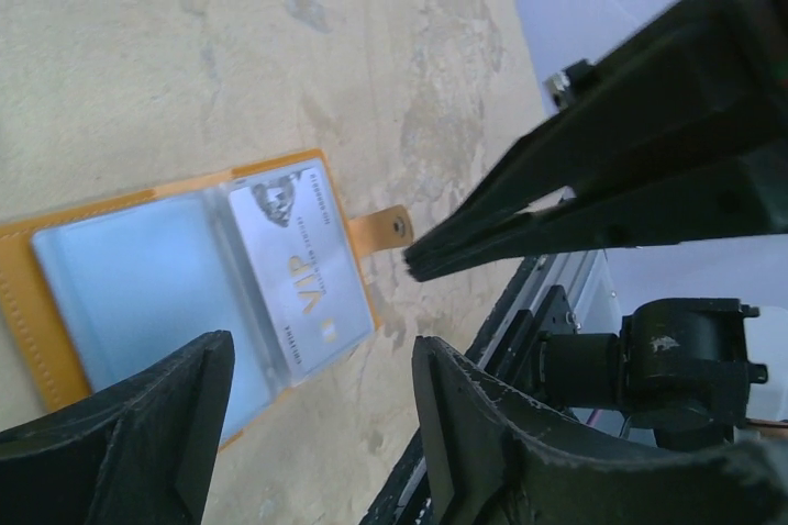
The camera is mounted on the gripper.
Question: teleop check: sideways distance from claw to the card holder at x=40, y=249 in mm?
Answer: 86 mm to the left

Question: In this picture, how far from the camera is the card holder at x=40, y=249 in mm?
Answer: Approximately 144 mm

